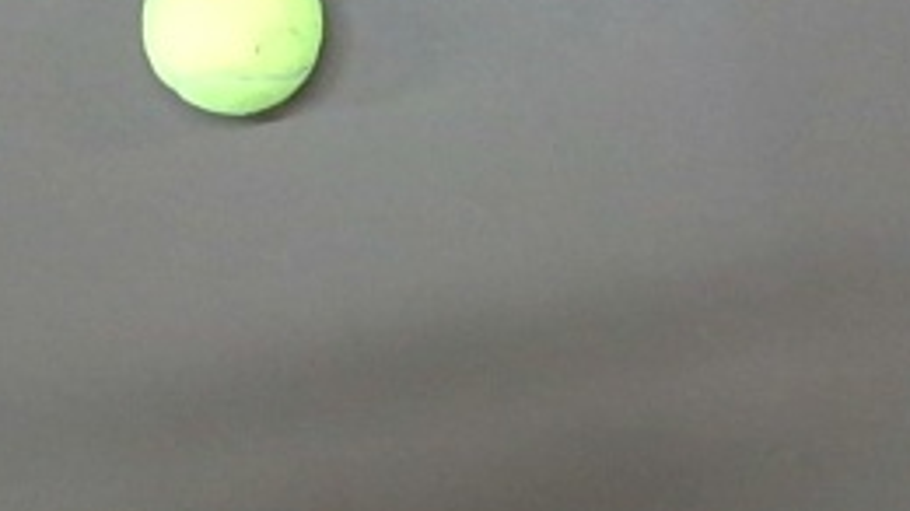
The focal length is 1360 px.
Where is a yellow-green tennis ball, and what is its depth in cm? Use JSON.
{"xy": [232, 12], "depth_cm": 52.6}
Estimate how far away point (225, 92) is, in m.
0.536
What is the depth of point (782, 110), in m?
0.561
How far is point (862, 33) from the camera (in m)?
0.558
